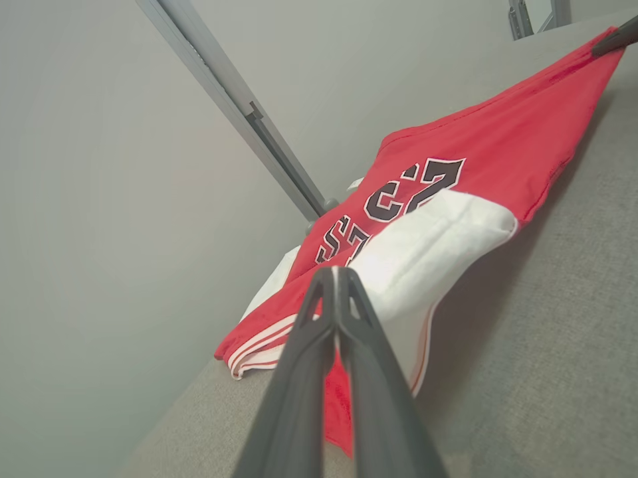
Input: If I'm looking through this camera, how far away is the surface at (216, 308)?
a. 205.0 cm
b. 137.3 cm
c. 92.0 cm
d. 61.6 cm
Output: d. 61.6 cm
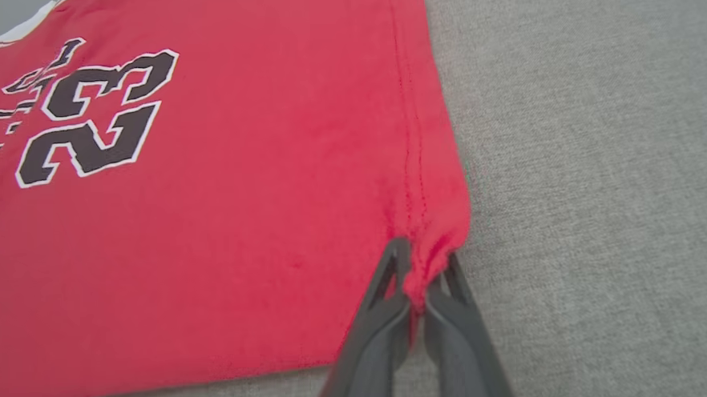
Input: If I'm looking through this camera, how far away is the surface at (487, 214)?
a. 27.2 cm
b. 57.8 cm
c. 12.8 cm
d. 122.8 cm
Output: c. 12.8 cm
